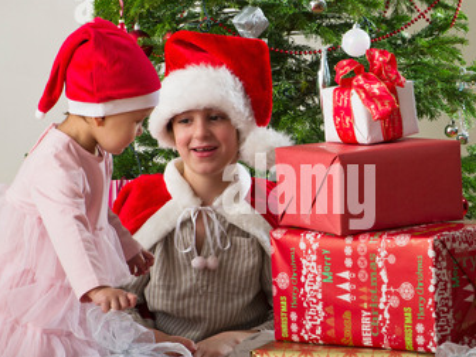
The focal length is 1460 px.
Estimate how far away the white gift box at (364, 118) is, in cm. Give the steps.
Edges: (322, 118), (416, 110)
True size ≈ 17.1 cm
Size in pixels = sqrt((416 - 322)^2 + (118 - 110)^2) = 94 px
Distance = focal length * true size / size in pixels = 1460 * 17.1 / 94 = 265.6 cm
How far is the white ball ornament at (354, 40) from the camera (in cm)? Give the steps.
Edges: (345, 53), (366, 32)
True size ≈ 6.0 cm
Size in pixels = sqrt((366 - 345)^2 + (53 - 32)^2) = 30 px
Distance = focal length * true size / size in pixels = 1460 * 6.0 / 30 = 292.0 cm
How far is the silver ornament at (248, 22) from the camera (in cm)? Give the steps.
Edges: (238, 33), (263, 12)
True size ≈ 6.7 cm
Size in pixels = sqrt((263 - 238)^2 + (33 - 12)^2) = 33 px
Distance = focal length * true size / size in pixels = 1460 * 6.7 / 33 = 296.4 cm
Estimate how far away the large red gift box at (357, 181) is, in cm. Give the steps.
Edges: (274, 191), (461, 182)
True size ≈ 32.7 cm
Size in pixels = sqrt((461 - 274)^2 + (191 - 182)^2) = 187 px
Distance = focal length * true size / size in pixels = 1460 * 32.7 / 187 = 255.3 cm
